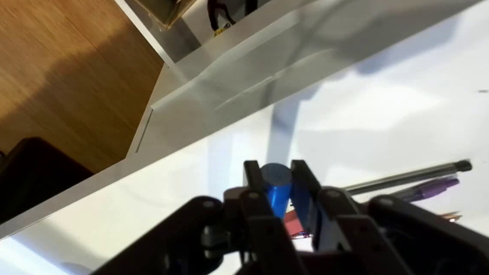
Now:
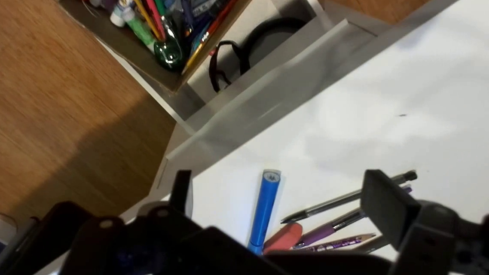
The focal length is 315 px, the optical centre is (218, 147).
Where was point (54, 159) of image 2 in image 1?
[19, 89]
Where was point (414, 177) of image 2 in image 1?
[469, 167]
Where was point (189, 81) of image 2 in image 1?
[184, 15]
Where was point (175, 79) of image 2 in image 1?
[168, 9]
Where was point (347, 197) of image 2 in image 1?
[378, 184]
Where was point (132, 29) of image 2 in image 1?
out of view
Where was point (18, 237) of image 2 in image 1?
out of view
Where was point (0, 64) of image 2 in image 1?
out of view
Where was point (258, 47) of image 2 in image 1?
out of view
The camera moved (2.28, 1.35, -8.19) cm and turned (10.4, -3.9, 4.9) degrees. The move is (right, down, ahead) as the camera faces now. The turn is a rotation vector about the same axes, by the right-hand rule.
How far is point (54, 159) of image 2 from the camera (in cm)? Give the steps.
Match in image 1: (19, 89)
Lens distortion: small
Corrected for the turn = (19, 89) rotated by (-10.4, 3.9, -4.9) degrees = (48, 163)
Parallax in x = 48 - 54 = -6 px, too small to triangulate
Estimated depth ≈ 124.9 cm
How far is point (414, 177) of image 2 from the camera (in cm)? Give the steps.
Match in image 1: (469, 167)
Lens distortion: small
Corrected for the turn = (469, 167) rotated by (-10.4, 3.9, -4.9) degrees = (516, 204)
Parallax in x = 516 - 414 = 102 px
Pixels from centre = 516 - 218 = 298 px
Depth = (focal length × move right - pixels from centre × move ahead) / parallax = (315 × 2.28 - 298 × (-8.19)) / 102 = (718.2 - (-2440.62)) / 102 = 3158.82 / 102 = 31.0 cm
